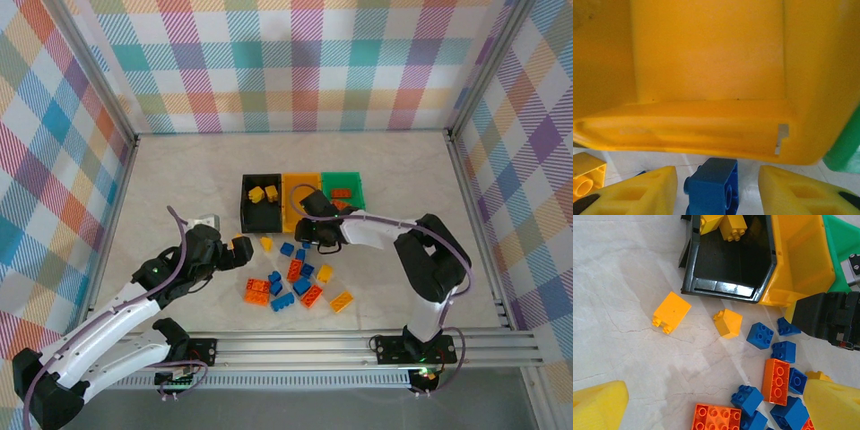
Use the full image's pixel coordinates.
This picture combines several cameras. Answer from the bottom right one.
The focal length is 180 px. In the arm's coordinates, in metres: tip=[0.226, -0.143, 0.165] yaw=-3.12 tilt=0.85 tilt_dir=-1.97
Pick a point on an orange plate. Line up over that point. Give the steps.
Orange plate: pixel (715, 418)
Going straight down, the gripper lands at: (666, 382)
Gap right in the image ≈ 0.059 m
Gap up in the image ≈ -0.042 m
Image right, in the arm's axes = (cos(yaw), sin(yaw)) = (cos(-3.12), sin(-3.12)) = (-1.000, -0.022)
Image up, in the arm's axes = (-sin(yaw), cos(yaw)) = (0.022, -1.000)
Move = gap right × image right + gap up × image up = 0.059 × (-1.000, -0.022) + (-0.042) × (0.022, -1.000) = (-0.060, 0.041) m
Goal = tip + move = (0.226, -0.143) + (-0.060, 0.041) = (0.166, -0.102) m
Length of the move = √((-0.060)² + 0.041²) = 0.073 m
Lined up already (within 0.02 m)? 0.073 ≥ 0.02, so no
